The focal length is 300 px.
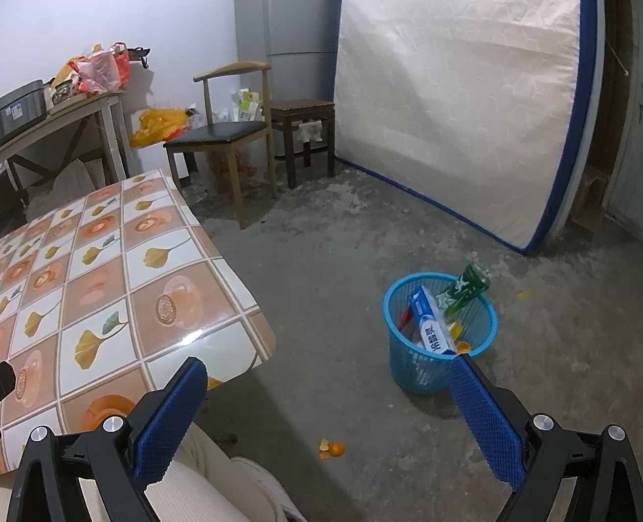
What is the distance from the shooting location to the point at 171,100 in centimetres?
180.6

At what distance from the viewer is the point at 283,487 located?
48.3cm

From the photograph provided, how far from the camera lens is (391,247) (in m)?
1.14

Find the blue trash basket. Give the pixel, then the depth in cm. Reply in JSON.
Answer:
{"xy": [419, 371], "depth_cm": 56.7}

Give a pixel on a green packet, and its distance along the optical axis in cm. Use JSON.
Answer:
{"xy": [465, 286], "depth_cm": 59.0}

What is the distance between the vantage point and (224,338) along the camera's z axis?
234 millimetres

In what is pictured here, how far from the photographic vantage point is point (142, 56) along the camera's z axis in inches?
53.92

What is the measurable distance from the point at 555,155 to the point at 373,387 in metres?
1.04

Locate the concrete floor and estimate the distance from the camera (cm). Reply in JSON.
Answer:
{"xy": [346, 259], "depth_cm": 108.1}

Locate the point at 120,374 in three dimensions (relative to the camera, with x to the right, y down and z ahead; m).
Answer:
(-0.168, 0.091, 0.193)

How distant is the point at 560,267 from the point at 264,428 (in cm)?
129.5

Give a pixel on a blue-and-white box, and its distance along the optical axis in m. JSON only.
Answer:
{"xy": [431, 323], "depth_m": 0.579}

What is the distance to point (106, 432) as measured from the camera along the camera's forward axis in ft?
0.18

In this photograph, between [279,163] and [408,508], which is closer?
[408,508]

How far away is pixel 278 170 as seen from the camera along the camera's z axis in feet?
5.33

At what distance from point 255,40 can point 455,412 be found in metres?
2.19

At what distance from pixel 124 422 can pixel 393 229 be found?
1238 millimetres

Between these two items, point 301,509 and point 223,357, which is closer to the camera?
point 223,357

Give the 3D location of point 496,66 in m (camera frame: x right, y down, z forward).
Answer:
(0.695, -0.806, 0.869)

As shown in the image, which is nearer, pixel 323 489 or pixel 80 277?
pixel 80 277

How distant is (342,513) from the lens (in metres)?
0.43
